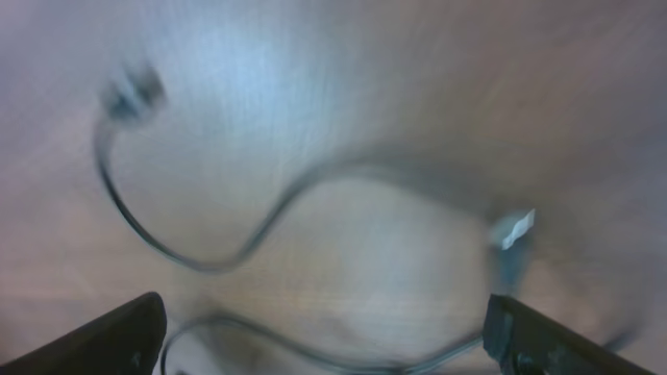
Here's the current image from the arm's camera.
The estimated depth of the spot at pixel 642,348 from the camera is 12 cm.
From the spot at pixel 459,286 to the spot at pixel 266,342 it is 14 cm.
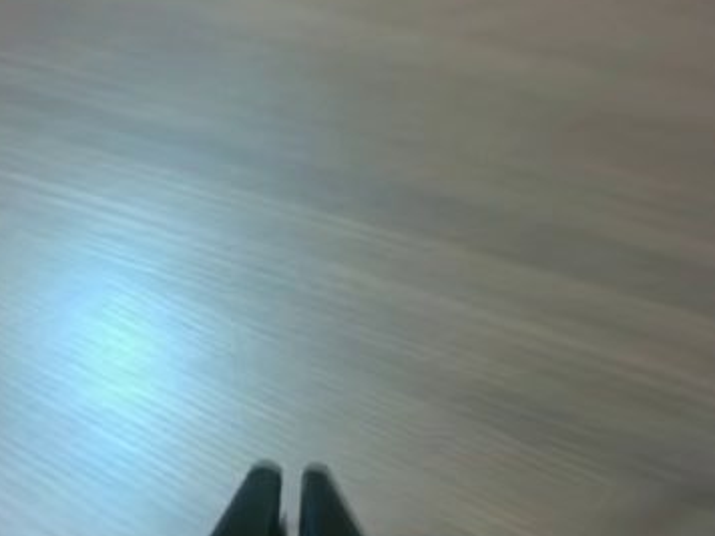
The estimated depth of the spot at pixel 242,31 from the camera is 21 cm.
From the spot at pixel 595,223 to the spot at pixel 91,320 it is 14 cm.
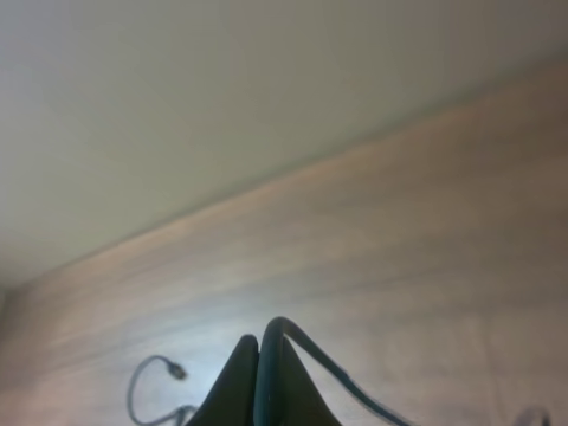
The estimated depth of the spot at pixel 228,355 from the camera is 52 cm.
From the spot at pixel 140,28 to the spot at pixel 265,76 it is 16 cm.
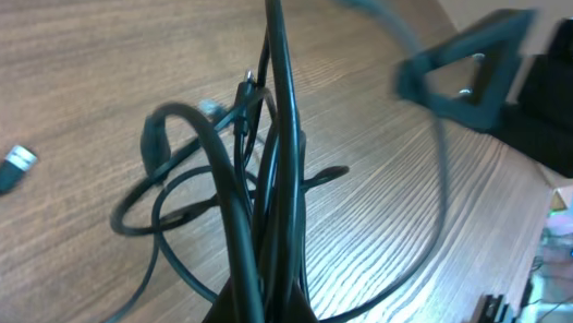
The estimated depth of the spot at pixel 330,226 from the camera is 36 cm.
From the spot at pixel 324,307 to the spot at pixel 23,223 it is 25 cm.
